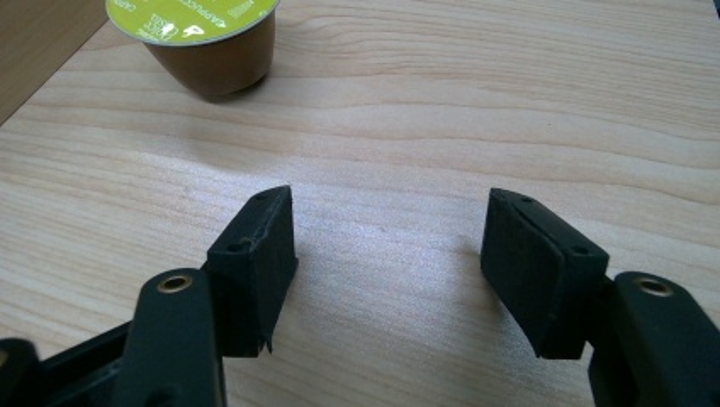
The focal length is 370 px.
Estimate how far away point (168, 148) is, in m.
0.127
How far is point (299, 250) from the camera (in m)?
0.109
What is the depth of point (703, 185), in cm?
12.1
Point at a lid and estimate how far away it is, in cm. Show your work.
Pixel: (179, 22)
Edges: (114, 22), (257, 22)
Size in the image = 257 - 114 = 143 px
Actual size ≈ 4.1 cm
Depth = focal length × actual size / size in the image = 370 × 4.1 / 143 = 10.6 cm
